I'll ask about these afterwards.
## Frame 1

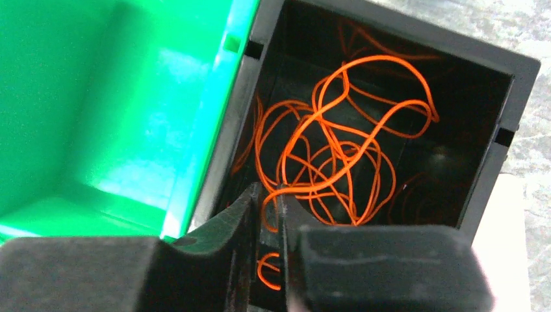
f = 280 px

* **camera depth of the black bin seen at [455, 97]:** 14.3 centimetres.
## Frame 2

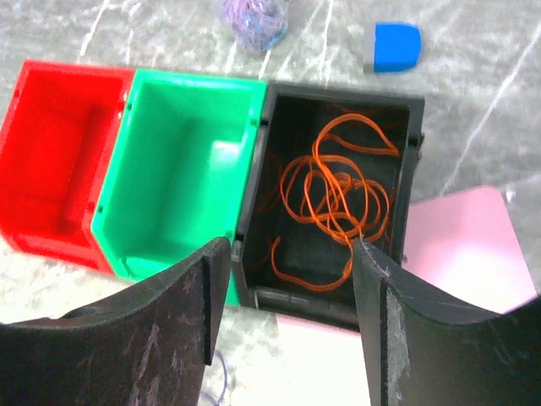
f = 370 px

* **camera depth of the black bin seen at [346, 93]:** 27.0 centimetres.
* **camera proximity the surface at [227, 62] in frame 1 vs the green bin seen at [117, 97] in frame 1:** The surface at [227, 62] in frame 1.
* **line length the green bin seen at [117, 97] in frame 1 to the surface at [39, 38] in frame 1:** 5.2 centimetres.
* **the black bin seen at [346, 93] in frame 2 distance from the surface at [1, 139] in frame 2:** 30.9 centimetres.
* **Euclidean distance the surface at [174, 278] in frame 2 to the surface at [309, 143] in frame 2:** 26.3 centimetres.
